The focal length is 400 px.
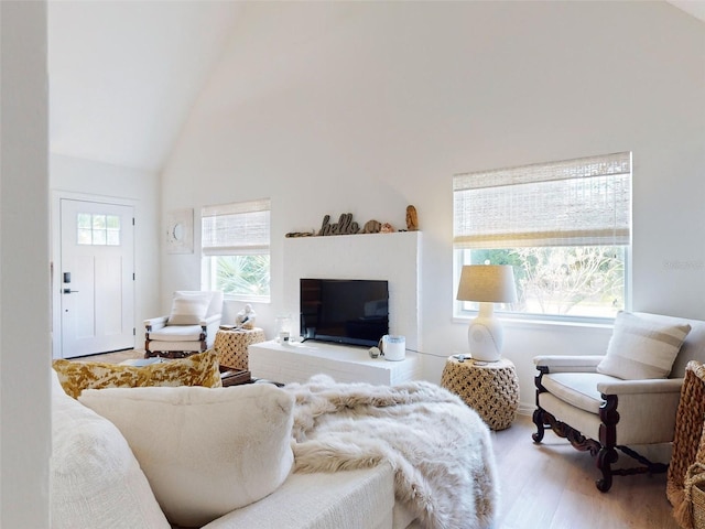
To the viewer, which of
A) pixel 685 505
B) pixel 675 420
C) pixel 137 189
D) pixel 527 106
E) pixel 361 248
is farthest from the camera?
pixel 137 189

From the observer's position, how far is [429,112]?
364 centimetres

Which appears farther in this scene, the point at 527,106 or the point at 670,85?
the point at 527,106

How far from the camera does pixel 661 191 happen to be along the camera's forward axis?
2727 millimetres

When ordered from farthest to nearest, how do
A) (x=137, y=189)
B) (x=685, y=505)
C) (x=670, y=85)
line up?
(x=137, y=189), (x=670, y=85), (x=685, y=505)

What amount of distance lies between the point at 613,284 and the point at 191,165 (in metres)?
5.16

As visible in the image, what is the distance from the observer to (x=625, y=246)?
2.89m

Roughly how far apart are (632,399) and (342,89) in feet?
11.8

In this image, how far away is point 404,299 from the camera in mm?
3688

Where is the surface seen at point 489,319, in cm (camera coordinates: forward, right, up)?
(302, 103, -41)

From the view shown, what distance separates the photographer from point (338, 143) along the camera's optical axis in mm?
4195

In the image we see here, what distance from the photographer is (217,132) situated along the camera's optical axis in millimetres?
5281

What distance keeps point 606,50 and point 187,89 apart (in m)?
4.63

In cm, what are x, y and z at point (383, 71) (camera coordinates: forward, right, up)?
(387, 30, 186)

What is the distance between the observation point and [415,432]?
1422 millimetres

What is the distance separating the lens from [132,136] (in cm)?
525

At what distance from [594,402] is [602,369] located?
45 cm

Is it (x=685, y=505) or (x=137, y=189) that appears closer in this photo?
(x=685, y=505)

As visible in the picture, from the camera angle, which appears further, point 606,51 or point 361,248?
point 361,248

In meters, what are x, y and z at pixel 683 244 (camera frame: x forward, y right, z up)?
(2.66, 2.19, 0.13)

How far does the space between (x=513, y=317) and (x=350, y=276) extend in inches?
60.7

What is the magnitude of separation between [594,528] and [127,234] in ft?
19.3

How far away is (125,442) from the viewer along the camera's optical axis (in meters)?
0.87
